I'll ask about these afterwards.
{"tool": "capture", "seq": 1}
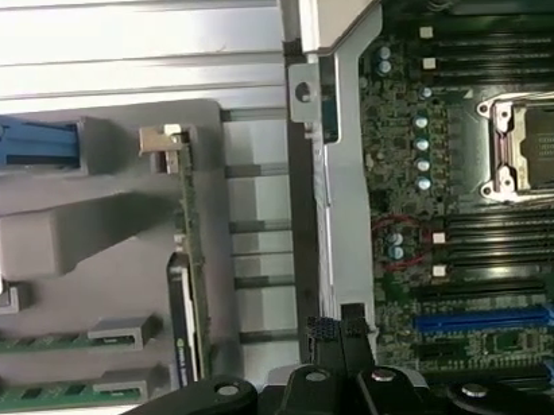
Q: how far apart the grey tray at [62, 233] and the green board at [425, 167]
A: 22.2 cm
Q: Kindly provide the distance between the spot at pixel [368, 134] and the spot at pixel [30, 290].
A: 25.8 cm
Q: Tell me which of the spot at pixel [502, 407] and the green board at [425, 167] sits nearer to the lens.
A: the spot at pixel [502, 407]
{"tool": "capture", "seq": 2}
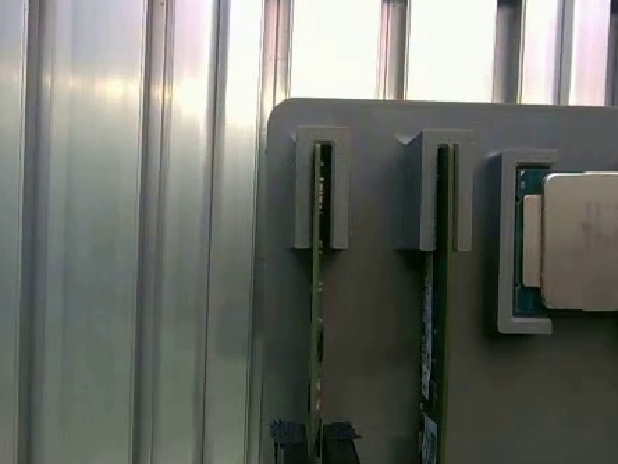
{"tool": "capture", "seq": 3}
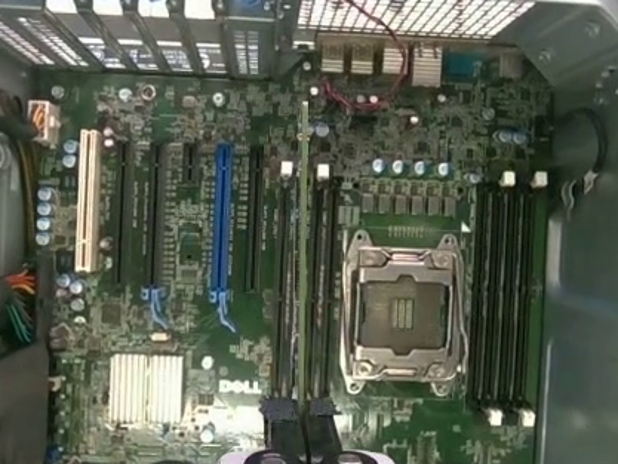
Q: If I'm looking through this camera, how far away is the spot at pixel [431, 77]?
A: 34.4 cm
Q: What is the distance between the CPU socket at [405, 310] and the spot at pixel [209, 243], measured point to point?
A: 13.0 cm
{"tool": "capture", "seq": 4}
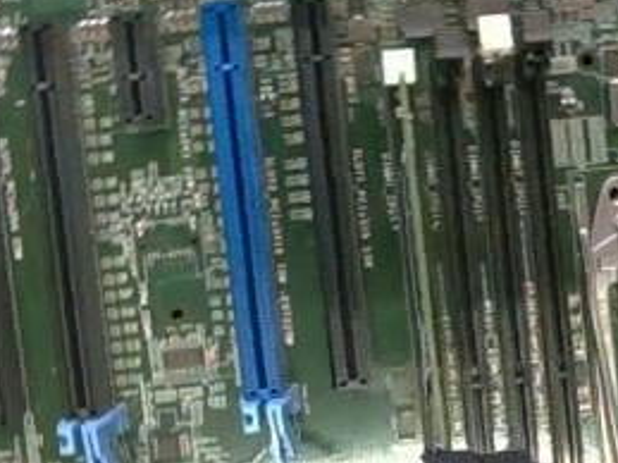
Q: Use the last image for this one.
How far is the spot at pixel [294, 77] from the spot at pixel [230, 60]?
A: 1.6 cm
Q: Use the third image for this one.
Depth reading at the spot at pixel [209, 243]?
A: 36.3 cm
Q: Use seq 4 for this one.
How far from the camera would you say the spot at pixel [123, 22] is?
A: 21.4 cm
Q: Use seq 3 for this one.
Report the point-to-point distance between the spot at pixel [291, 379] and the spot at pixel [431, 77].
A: 20.1 cm
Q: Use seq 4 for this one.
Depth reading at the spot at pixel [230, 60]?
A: 21.4 cm
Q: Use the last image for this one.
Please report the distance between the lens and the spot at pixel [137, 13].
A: 21.8 cm
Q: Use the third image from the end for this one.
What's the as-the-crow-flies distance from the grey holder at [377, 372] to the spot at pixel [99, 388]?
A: 9.5 cm
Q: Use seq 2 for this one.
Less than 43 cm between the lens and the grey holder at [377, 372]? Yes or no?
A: yes
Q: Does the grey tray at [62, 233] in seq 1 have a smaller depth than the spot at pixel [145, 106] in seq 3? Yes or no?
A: yes
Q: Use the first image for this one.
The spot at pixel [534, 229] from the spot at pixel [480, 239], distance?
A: 3.8 cm
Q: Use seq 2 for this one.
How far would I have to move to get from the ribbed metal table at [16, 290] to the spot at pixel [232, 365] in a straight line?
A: 7.8 cm
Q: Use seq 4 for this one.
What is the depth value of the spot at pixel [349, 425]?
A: 22.7 cm
